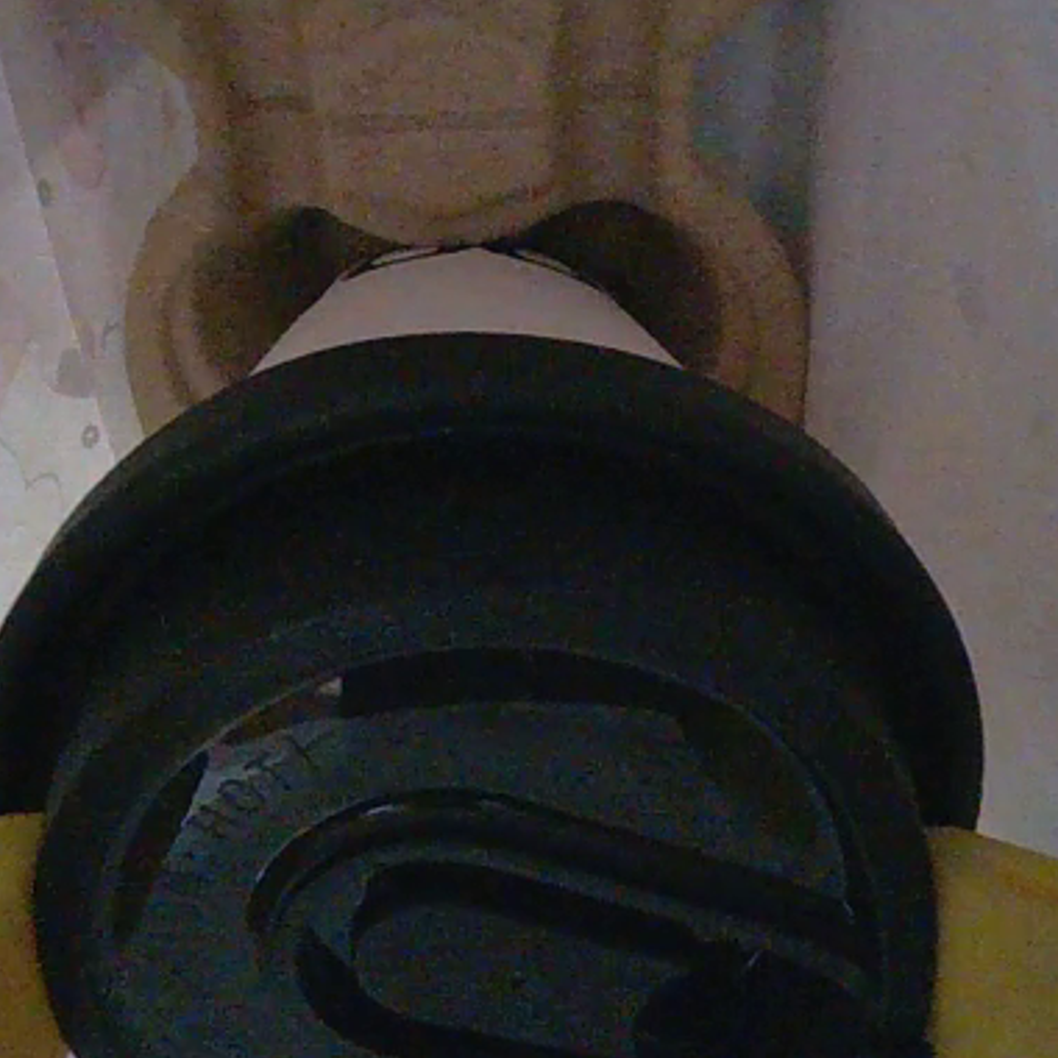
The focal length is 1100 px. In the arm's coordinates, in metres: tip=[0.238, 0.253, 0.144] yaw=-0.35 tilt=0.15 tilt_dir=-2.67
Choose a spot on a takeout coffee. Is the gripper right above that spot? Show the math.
Takeout coffee: pixel (477, 733)
Spot straight below the gripper: (492, 872)
Gap right in the image: about 0.000 m
Gap up in the image: about 0.023 m
Image right, in the arm's axes = (cos(yaw), sin(yaw)) = (cos(-0.35), sin(-0.35)) = (0.939, -0.343)
Image up, in the arm's axes = (-sin(yaw), cos(yaw)) = (0.343, 0.939)
Move = gap right * image right + gap up * image up = 0.000 * (0.939, -0.343) + 0.023 * (0.343, 0.939) = (0.008, 0.022) m
New position = tip + move = (0.238, 0.253) + (0.008, 0.022) = (0.246, 0.275) m
Distance to move = sqrt(0.008^2 + 0.022^2) = 0.023 m
Lined up (within 0.02 m)? 0.023 >= 0.02, so no
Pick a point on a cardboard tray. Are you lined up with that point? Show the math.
Cardboard tray: pixel (441, 65)
Spot straight below the gripper: (492, 872)
Gap right in the image: about -0.022 m
Gap up in the image: about 0.039 m
Image right, in the arm's axes = (cos(yaw), sin(yaw)) = (cos(-0.35), sin(-0.35)) = (0.939, -0.343)
Image up, in the arm's axes = (-sin(yaw), cos(yaw)) = (0.343, 0.939)
Move = gap right * image right + gap up * image up = -0.022 * (0.939, -0.343) + 0.039 * (0.343, 0.939) = (-0.007, 0.044) m
New position = tip + move = (0.238, 0.253) + (-0.007, 0.044) = (0.231, 0.297) m
Distance to move = sqrt((-0.007)^2 + 0.044^2) = 0.045 m
Lined up (within 0.02 m)? 0.045 >= 0.02, so no
